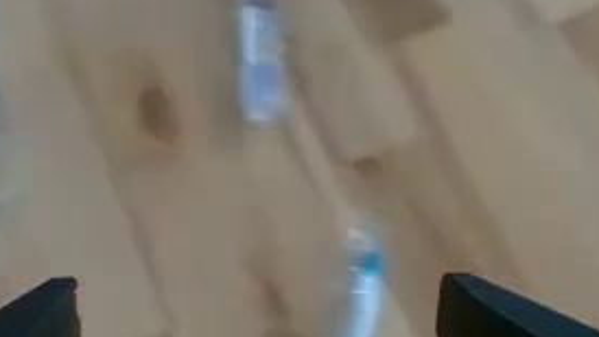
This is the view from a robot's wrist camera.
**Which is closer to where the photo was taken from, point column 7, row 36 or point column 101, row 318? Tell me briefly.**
Point column 101, row 318, by the look of it.

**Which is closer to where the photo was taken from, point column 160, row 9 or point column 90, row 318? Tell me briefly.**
Point column 90, row 318, by the look of it.

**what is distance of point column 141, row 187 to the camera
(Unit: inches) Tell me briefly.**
Close to 12.5 in.

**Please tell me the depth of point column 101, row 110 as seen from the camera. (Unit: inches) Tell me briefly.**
That's 13.1 in.

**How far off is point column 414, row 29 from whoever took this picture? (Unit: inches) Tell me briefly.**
It's about 14.0 in away.

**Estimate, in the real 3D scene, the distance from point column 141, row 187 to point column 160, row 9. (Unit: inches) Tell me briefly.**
That's roughly 3.9 in.

